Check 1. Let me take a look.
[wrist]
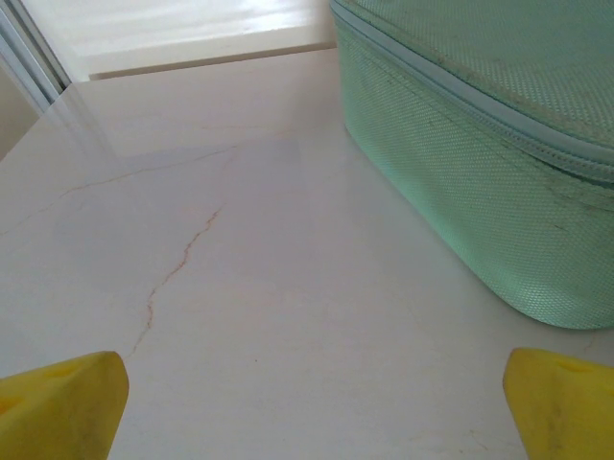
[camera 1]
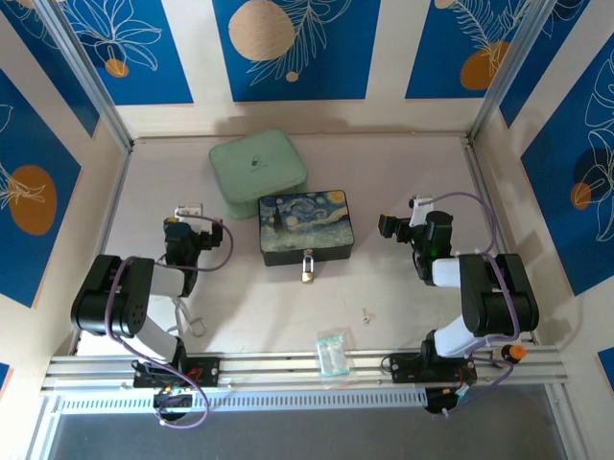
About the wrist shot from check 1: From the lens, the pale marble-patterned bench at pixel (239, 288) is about 19.8 centimeters away.
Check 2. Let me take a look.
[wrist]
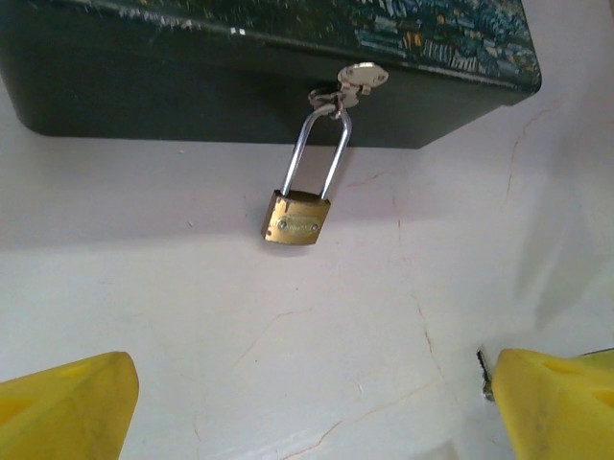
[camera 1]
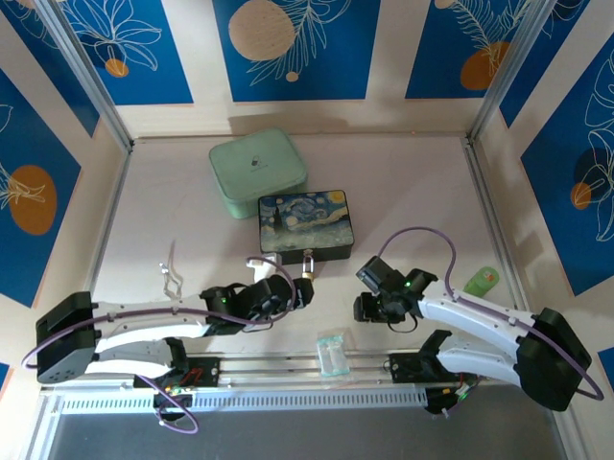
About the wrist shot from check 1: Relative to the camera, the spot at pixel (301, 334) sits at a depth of 17.5 centimeters.
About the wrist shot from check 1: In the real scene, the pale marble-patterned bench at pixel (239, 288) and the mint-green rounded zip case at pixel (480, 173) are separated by 12.7 centimeters, point to point.
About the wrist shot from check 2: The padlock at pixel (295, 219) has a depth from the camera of 18.8 centimeters.
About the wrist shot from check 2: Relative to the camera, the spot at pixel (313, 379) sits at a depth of 19.7 centimeters.
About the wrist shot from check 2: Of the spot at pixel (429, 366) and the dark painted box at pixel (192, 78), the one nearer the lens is the dark painted box at pixel (192, 78).
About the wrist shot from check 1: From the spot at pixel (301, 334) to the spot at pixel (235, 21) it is 36.3 centimeters.
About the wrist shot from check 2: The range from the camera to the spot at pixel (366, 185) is 24.1 centimeters.
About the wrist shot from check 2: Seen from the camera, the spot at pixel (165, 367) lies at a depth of 16.4 centimeters.
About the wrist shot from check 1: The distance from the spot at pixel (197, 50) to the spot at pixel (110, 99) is 11.4 centimeters.
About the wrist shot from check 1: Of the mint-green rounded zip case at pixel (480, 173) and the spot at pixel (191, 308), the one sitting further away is the spot at pixel (191, 308).
